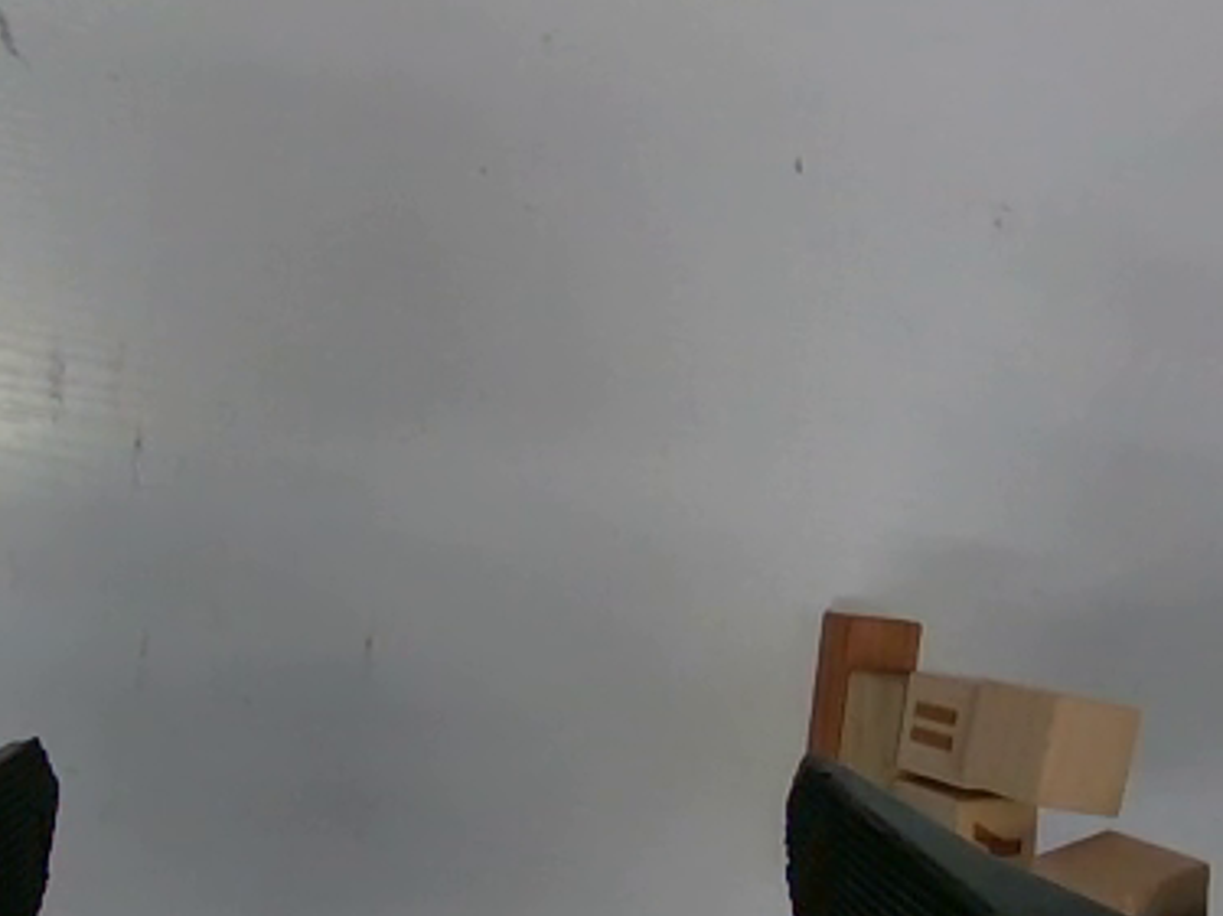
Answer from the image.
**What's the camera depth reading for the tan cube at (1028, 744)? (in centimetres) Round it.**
34 cm

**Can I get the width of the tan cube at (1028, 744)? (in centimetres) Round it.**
3 cm

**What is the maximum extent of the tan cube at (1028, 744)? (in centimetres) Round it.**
6 cm

